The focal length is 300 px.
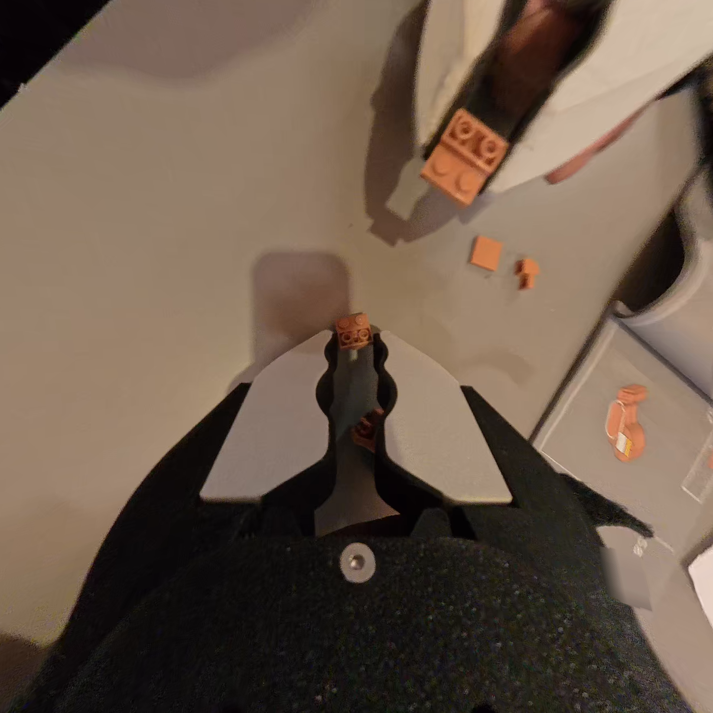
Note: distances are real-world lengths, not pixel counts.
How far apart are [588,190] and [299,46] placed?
0.183 meters

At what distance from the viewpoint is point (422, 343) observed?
0.163 meters

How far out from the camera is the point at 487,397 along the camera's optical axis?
169mm

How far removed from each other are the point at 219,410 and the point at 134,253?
10.4 cm

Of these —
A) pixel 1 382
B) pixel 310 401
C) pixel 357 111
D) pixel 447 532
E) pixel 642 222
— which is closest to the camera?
pixel 447 532

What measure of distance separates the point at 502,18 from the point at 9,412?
0.216 meters

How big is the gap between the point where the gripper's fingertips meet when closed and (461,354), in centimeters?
6.4

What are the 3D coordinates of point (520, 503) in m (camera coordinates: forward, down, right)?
(0.063, 0.031, 0.035)

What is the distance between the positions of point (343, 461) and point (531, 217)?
177 mm

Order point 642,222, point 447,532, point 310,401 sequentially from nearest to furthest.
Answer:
point 447,532
point 310,401
point 642,222

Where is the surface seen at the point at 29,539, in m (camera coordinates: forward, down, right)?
(0.127, 0.077, -0.139)

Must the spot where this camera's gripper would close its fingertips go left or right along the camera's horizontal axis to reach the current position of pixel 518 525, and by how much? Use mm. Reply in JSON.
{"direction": "right", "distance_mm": 32}

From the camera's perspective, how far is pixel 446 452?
7.3 cm

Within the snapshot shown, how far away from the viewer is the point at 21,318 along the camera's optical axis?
12.9cm

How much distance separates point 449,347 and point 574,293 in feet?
0.289

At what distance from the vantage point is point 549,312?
0.582ft

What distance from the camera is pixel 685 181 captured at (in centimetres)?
19.7

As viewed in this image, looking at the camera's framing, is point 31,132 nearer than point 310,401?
No

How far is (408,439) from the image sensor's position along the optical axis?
0.251 feet

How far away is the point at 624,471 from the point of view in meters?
0.180

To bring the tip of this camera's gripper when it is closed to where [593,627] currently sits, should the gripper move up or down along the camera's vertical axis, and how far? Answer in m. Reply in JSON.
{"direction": "down", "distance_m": 0.051}

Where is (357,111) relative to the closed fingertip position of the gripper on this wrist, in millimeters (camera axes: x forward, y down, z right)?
(14, -120, 1)

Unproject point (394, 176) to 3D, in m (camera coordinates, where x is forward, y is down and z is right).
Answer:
(0.162, -0.097, 0.021)

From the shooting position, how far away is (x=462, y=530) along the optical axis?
6.2 centimetres

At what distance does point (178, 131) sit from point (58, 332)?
107 millimetres

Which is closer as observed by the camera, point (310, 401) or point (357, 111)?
point (310, 401)

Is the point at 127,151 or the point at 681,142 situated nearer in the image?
the point at 127,151
